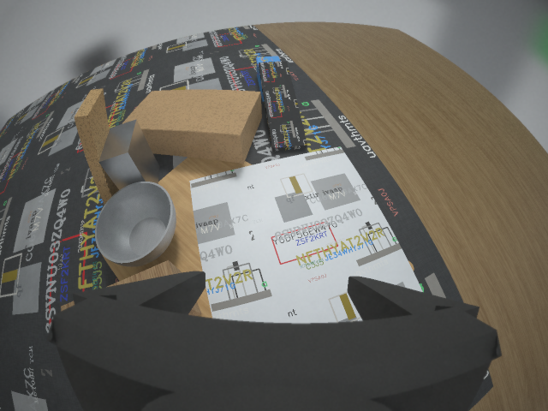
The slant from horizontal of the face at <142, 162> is 90 deg.
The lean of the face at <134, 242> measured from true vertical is 89 deg.
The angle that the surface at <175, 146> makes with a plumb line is 0 deg.
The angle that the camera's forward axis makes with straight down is 33 deg.
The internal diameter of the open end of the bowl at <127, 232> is 89 mm.
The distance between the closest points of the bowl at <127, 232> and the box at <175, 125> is 79 mm.
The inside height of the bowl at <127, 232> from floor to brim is 38 mm.
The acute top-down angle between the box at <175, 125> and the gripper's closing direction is 9 deg.
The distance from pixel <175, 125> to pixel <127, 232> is 146 mm.
